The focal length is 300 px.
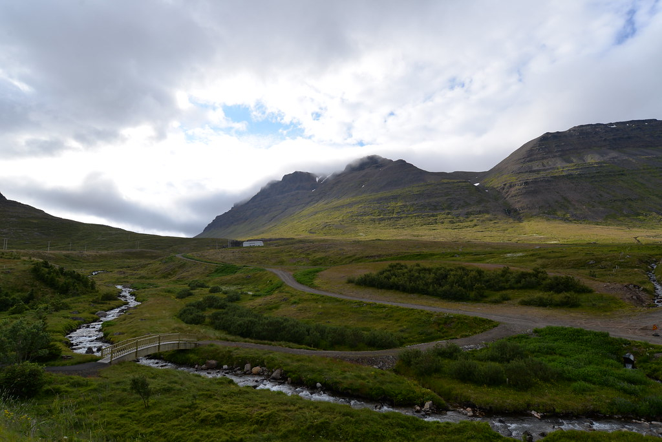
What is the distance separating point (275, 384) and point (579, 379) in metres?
23.7

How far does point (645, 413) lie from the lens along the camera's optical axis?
18.6 m

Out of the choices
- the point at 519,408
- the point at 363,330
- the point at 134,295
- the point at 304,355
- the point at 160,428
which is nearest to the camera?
the point at 160,428

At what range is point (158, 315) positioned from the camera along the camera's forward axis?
49.4 m

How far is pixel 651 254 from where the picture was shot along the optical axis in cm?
6266

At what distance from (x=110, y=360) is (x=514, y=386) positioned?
34.0 m

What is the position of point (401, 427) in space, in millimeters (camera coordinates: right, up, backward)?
(3955, -11646, -16984)

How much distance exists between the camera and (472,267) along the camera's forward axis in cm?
5831

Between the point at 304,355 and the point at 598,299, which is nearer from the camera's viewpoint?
the point at 304,355

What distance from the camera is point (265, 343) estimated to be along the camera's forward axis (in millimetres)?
35219

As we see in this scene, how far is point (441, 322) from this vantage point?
1458 inches

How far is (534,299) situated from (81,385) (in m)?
51.5

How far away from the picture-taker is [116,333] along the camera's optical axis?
39.2m

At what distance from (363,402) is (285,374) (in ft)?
26.1

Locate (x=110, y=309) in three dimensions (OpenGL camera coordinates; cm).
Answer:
(-4146, -1657, -5656)

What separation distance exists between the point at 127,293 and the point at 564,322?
90142mm

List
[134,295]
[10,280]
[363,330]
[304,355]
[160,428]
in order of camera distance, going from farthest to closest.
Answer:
1. [134,295]
2. [10,280]
3. [363,330]
4. [304,355]
5. [160,428]

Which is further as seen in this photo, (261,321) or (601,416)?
(261,321)

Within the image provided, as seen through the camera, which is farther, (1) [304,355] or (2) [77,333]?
(2) [77,333]

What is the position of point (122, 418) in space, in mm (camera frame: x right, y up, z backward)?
(-12004, -11371, -17344)

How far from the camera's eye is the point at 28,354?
2598 cm

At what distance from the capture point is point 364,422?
55.8 ft

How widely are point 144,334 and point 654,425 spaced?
46.0m
